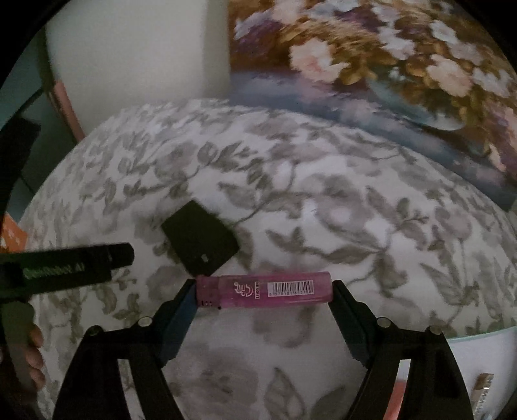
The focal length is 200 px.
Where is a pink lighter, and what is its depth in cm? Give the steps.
Location: (263, 291)
Edge pixels: (263, 275), (264, 307)
Apparent size = √((264 − 263)² + (307 − 275)²) = 32 px
Physical size ≈ 1.8 cm
Depth = focal length × physical size ÷ apparent size = 200 × 1.8 ÷ 32 = 11.2 cm
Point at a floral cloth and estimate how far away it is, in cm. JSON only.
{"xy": [323, 226], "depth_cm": 15.9}
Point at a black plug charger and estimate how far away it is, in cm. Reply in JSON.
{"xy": [200, 241], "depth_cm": 13.0}
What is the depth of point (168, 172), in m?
0.218
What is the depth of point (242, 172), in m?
0.203
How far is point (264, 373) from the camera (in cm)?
10.4
